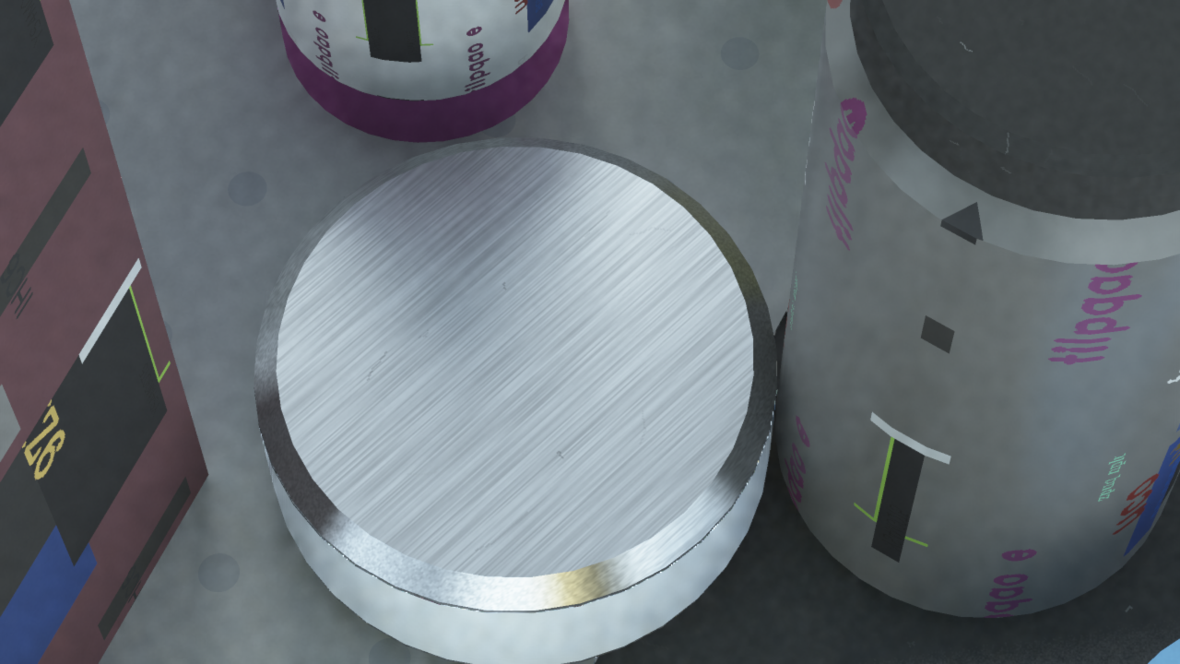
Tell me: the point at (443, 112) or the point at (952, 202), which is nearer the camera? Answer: Of the two, the point at (443, 112) and the point at (952, 202), the one nearest the camera is the point at (952, 202).
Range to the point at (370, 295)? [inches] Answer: The point at (370, 295) is at a depth of 19.4in.
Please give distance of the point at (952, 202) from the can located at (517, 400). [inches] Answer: The segment joining the point at (952, 202) and the can located at (517, 400) has a length of 4.6in.
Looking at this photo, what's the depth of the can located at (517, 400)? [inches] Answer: The can located at (517, 400) sits 19.1in from the camera.
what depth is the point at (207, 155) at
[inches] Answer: The point at (207, 155) has a depth from the camera of 21.4in.
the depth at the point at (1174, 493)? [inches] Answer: In this image, the depth of the point at (1174, 493) is roughly 20.3in.
